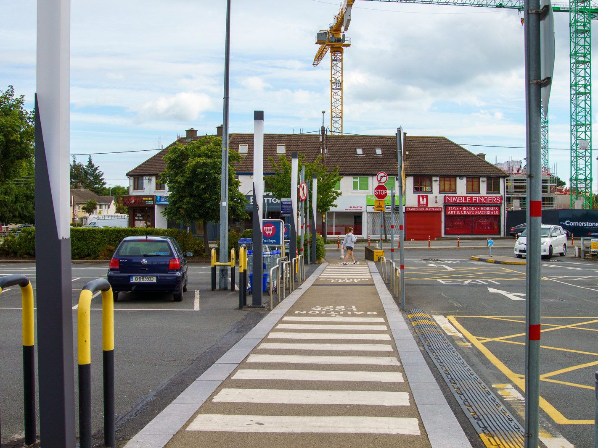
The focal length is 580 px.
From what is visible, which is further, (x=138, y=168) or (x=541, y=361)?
(x=138, y=168)

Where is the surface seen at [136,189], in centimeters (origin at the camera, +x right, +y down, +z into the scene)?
(-1497, -317, 5338)

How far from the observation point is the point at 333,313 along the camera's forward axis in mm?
11148

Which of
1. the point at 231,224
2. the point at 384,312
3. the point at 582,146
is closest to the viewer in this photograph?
the point at 384,312

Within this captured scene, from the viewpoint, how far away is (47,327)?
3.60 metres

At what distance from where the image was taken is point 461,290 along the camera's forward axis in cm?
1526

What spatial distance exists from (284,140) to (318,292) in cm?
4054

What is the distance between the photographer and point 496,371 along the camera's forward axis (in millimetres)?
6879

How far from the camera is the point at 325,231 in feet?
143

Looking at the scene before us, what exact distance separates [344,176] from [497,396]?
46.6 meters

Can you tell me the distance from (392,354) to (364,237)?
44.4 meters

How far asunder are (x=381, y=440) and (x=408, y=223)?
159 feet

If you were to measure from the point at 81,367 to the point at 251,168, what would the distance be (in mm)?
46926

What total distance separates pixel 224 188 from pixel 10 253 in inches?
763

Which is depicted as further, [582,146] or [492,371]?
[582,146]

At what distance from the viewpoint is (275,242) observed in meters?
15.5

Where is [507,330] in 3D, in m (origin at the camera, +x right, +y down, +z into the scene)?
(3.46, 1.77, 9.65)

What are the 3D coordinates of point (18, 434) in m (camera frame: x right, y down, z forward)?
(-2.19, 1.65, 4.54)

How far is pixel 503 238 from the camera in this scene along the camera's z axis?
50.4 meters

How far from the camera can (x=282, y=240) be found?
15.4 meters

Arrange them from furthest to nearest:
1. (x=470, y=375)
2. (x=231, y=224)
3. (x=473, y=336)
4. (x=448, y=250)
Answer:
(x=231, y=224)
(x=448, y=250)
(x=473, y=336)
(x=470, y=375)

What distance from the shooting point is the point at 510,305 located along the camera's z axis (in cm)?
1254

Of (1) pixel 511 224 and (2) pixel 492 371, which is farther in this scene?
(1) pixel 511 224
